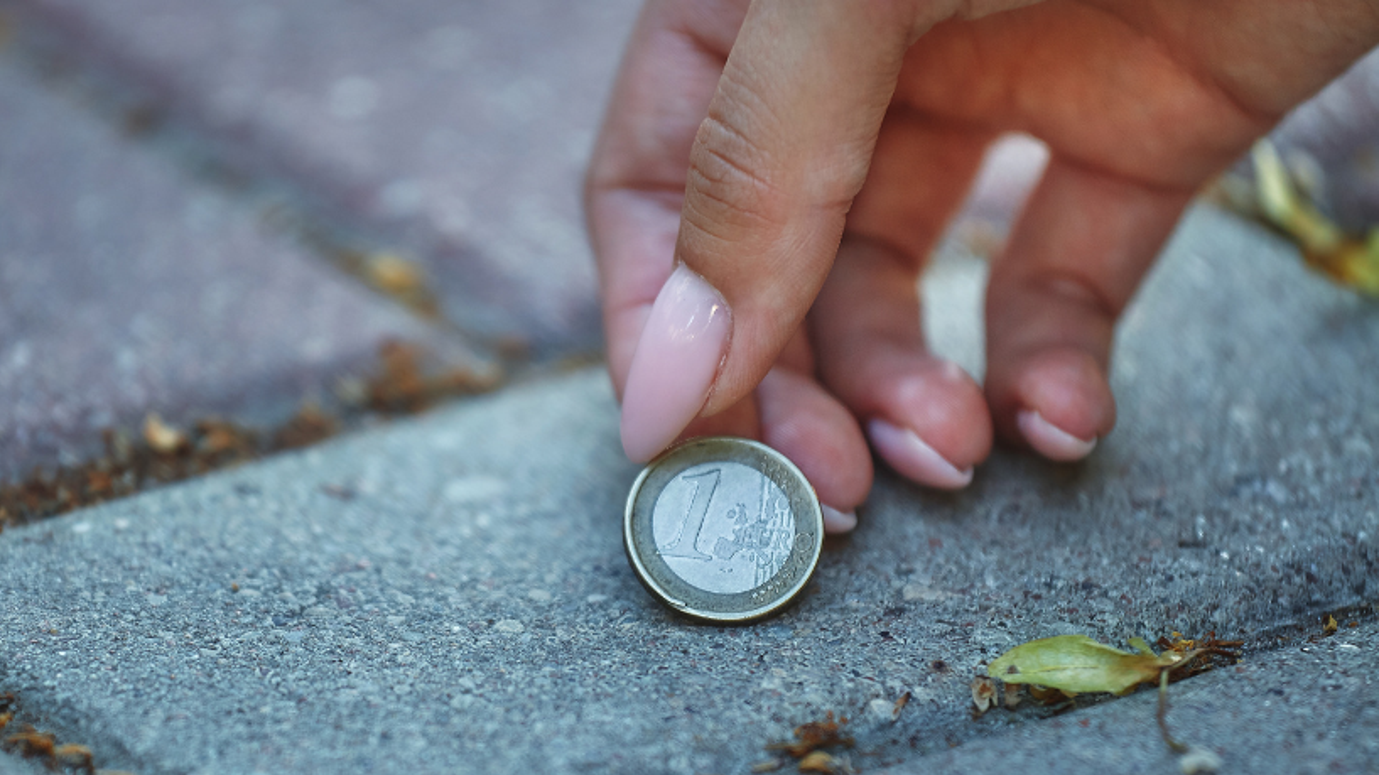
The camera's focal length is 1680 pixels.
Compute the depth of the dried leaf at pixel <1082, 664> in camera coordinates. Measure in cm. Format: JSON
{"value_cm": 18.0}

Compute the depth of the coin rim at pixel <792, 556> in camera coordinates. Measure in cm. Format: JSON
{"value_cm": 19.4}

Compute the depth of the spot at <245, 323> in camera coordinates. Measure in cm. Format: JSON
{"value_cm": 24.6}

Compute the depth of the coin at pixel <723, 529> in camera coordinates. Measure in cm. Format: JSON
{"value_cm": 19.7}

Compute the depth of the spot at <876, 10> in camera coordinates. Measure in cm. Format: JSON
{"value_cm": 17.6}

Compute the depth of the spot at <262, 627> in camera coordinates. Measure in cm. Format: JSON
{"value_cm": 18.9}

